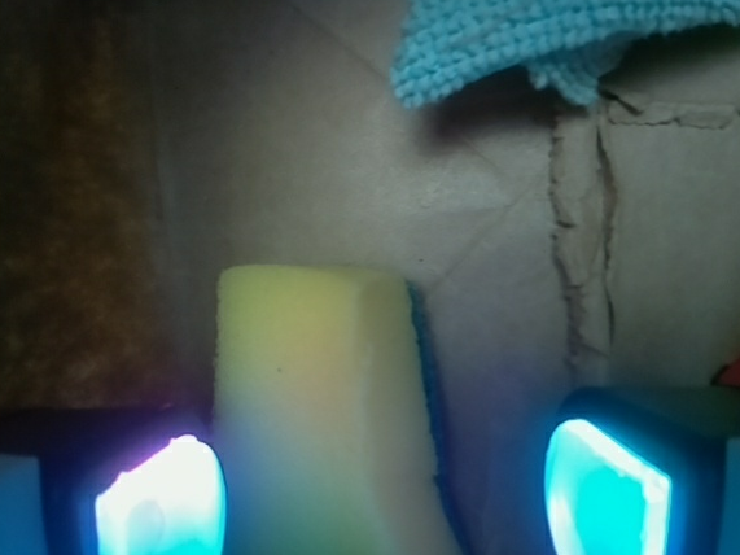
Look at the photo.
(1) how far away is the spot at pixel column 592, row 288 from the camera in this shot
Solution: Somewhere near 7.7cm.
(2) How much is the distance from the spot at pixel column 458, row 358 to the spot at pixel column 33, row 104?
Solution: Around 9.2cm.
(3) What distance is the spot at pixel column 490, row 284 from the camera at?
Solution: 8.0cm, roughly.
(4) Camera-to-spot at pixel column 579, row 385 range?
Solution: About 7.8cm.
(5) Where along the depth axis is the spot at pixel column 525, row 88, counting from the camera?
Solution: Roughly 7.8cm.
